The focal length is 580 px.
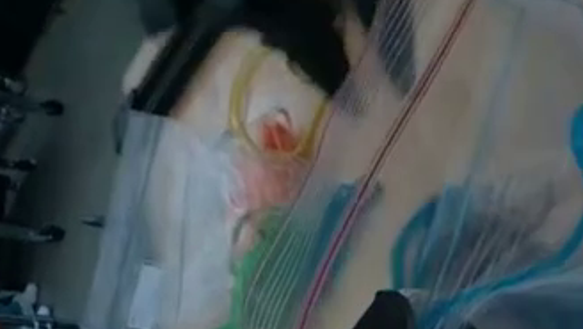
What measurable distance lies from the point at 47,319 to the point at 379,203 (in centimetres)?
116.0

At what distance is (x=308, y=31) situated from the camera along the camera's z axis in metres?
0.269

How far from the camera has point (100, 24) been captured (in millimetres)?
3906

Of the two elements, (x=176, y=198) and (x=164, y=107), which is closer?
(x=176, y=198)

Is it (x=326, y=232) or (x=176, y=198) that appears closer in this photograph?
(x=326, y=232)

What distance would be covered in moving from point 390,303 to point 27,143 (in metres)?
4.488

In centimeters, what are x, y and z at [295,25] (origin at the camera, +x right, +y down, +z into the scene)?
(0.3, -6.2, 26.7)

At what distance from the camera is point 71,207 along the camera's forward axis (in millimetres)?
3337

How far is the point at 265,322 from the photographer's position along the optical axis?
40.5cm

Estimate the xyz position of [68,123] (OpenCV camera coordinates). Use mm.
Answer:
(-1391, -248, 3857)

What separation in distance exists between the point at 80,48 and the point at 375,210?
405.9 cm

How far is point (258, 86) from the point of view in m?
0.541

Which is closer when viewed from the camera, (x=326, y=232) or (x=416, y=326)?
(x=416, y=326)

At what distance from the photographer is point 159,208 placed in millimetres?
436

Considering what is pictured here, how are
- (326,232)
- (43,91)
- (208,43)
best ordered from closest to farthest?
(326,232), (208,43), (43,91)

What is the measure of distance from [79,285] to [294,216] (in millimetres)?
2784

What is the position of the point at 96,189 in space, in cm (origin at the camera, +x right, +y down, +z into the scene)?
(-99.3, 13.6, 311.2)

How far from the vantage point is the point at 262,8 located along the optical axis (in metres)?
0.260

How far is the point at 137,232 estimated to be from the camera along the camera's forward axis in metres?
0.425

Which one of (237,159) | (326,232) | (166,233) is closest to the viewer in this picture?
(326,232)

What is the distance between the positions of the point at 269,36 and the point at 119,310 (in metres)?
0.234

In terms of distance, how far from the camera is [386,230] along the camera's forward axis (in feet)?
1.178

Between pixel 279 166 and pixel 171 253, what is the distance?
0.102 meters
